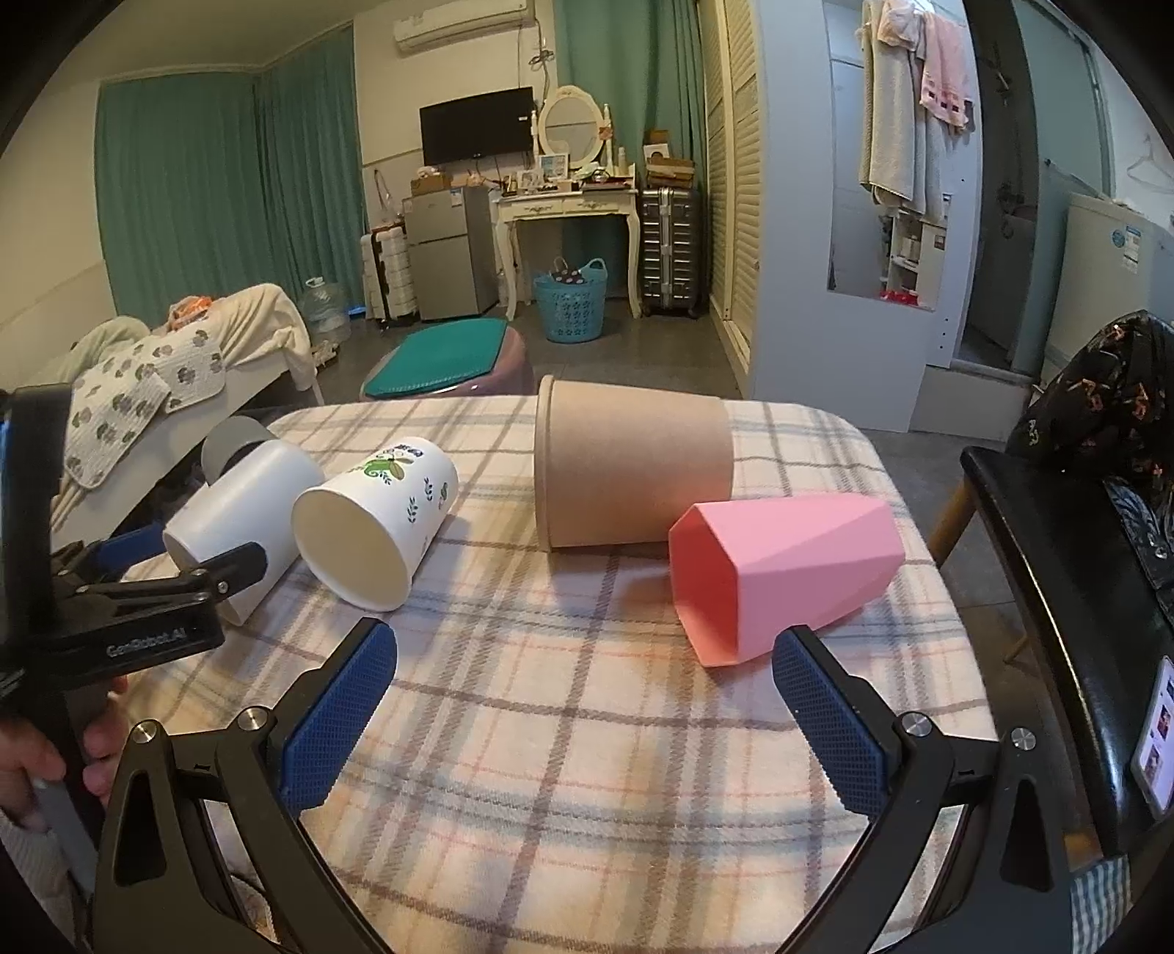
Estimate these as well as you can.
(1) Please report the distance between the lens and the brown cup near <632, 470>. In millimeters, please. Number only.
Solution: 191
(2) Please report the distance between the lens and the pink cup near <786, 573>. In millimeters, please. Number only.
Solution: 144
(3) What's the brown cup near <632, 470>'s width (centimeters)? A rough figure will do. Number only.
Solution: 9
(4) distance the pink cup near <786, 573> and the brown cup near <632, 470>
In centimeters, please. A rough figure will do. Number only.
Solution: 8
